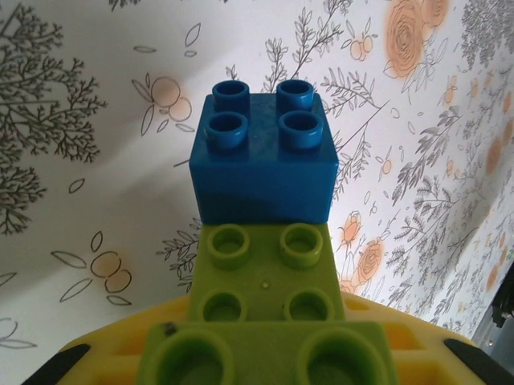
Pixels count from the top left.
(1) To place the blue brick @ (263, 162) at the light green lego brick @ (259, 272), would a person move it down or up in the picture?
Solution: Down
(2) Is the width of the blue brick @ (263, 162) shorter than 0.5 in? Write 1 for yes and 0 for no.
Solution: 0
